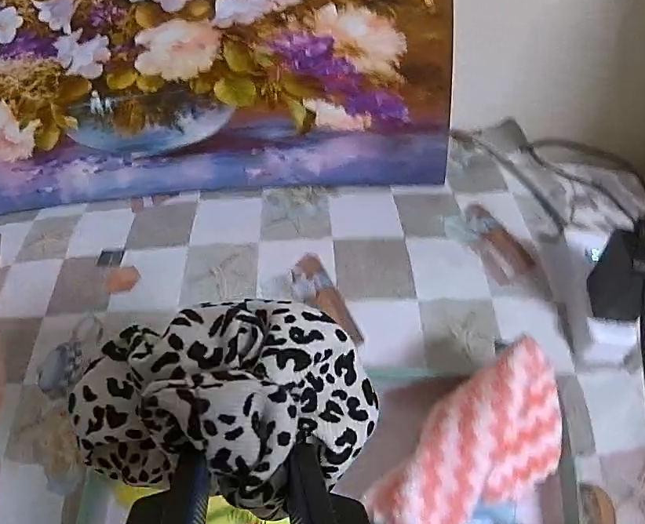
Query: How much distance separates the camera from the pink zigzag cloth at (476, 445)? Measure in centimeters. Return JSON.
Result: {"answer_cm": 22.2}
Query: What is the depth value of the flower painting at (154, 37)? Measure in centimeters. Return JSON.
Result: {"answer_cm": 37.4}
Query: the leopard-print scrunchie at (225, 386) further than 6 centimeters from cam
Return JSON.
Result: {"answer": true}
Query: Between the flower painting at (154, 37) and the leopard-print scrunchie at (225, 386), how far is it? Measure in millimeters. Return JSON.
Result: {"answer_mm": 372}
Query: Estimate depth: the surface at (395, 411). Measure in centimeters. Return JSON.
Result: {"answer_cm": 30.2}
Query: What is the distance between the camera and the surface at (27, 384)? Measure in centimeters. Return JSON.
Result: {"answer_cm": 31.4}
